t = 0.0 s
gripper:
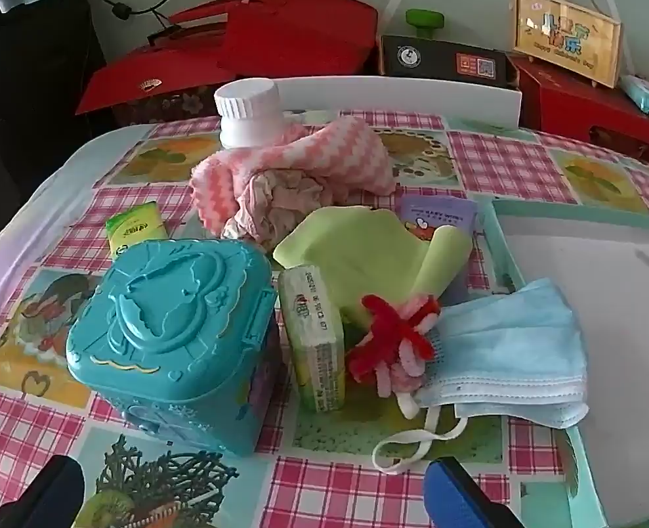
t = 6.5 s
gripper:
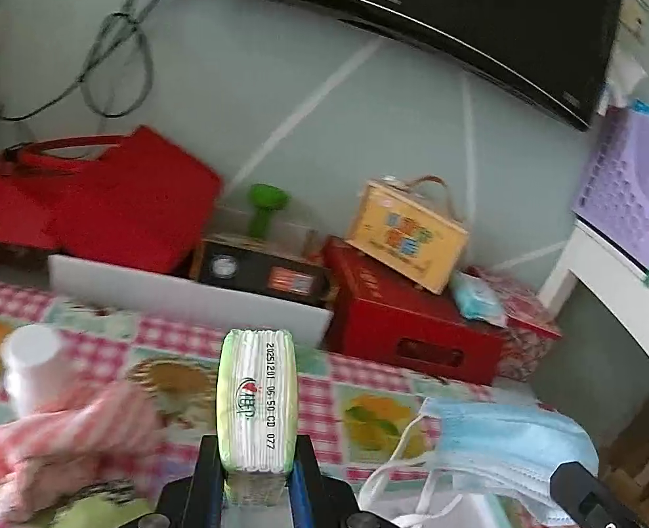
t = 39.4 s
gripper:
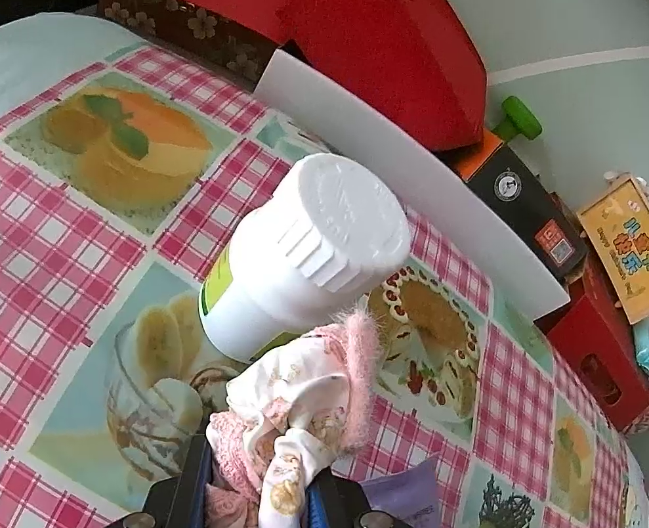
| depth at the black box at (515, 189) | 359 millimeters. |
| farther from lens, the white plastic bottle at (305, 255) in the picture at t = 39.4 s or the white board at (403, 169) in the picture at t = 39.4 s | The white board. |
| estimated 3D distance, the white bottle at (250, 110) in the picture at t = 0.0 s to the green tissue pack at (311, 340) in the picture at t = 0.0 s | 198 millimeters. |
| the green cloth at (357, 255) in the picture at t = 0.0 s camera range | 238 millimeters. |
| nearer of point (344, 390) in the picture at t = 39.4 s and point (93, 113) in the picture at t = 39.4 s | Point (344, 390) in the picture at t = 39.4 s. |
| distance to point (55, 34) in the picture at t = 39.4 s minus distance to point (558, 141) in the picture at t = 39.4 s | -326 millimeters. |
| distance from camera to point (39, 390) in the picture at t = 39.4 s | 129 millimeters. |
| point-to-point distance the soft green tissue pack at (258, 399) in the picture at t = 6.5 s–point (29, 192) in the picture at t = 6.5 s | 621 millimeters. |
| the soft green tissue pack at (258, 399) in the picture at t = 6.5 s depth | 106 millimeters. |
